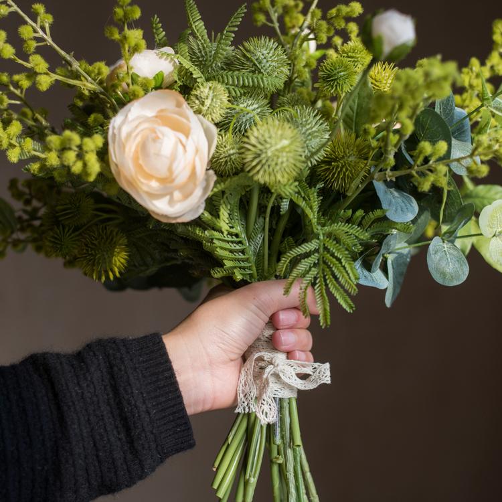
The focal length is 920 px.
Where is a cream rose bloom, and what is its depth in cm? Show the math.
Pixel: (163, 155)
Endpoints: (144, 96), (186, 221)
Span in pixels = √((186 - 144)² + (221 - 96)²) = 132 px
Real span ≈ 8.0 cm
Depth = focal length · real span / span in pixels = 920 · 8.0 / 132 = 55.8 cm
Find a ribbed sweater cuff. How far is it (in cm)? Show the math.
Pixel: (162, 395)
Endpoints: (144, 337), (179, 452)
Span in pixels = √((179 - 144)² + (452 - 337)²) = 120 px
Real span ≈ 8.6 cm
Depth = focal length · real span / span in pixels = 920 · 8.6 / 120 = 65.9 cm
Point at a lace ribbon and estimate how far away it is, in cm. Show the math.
Pixel: (273, 377)
Endpoints: (237, 396), (326, 363)
Span in pixels = √((326 - 237)² + (396 - 363)²) = 95 px
Real span ≈ 6.9 cm
Depth = focal length · real span / span in pixels = 920 · 6.9 / 95 = 66.8 cm
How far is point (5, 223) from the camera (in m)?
0.753
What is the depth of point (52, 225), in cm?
71.7
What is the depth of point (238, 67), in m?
0.626
